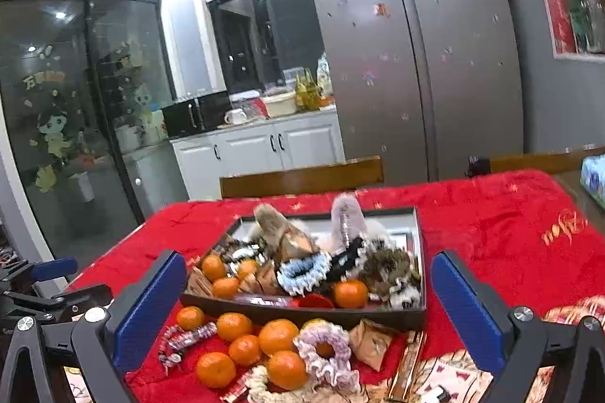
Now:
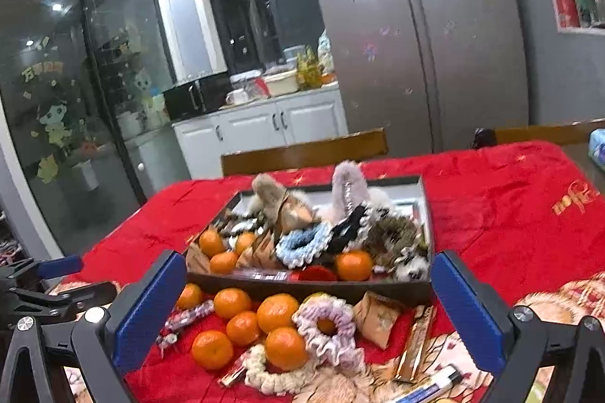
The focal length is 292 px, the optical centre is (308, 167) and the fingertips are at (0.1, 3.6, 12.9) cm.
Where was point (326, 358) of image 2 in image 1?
[324, 379]
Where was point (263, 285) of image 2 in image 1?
[264, 310]
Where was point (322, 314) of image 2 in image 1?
[321, 339]
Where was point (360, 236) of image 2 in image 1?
[356, 266]
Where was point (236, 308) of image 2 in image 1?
[238, 331]
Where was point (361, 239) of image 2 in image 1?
[357, 270]
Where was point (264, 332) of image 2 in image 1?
[266, 355]
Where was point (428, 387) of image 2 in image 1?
out of view
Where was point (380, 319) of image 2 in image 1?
[375, 344]
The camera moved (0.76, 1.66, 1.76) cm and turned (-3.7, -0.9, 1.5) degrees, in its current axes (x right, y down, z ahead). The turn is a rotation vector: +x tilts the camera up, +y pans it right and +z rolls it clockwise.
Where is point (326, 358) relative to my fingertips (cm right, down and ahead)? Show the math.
Match in image 1: (324, 379)
Lens distortion: too large to triangulate
Depth ≈ 21.7 cm
Right of the camera ≈ 1.6 cm
Down from the camera ≈ 16.9 cm
Offset = (right, down, depth) - fingertips = (1.6, 16.9, 21.7) - (0.1, 3.6, 12.9) = (1.5, 13.3, 8.8) cm
Between the fingers? no
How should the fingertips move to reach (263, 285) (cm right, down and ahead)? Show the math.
Match in image 1: (264, 310)
Lens distortion: large, but it has little effect on this depth
Without the rotation = (264, 310) rotated by (3.7, 0.9, -1.5) degrees = (273, 288)
Parallax in x = 273 - 263 = 10 px
Pixels from centre = 273 - 308 = -35 px
Depth = (focal length * move right - pixels from centre * move ahead) / parallax = (292 * 0.76 - (-35) * 1.76) / 10 = (221.92 - (-61.6)) / 10 = 283.52 / 10 = 28.4 cm
Right of the camera ≈ -4.7 cm
Down from the camera ≈ 12.3 cm
Offset = (right, down, depth) - fingertips = (-4.7, 12.3, 28.4) - (0.1, 3.6, 12.9) = (-4.8, 8.7, 15.5) cm
Between the fingers? no
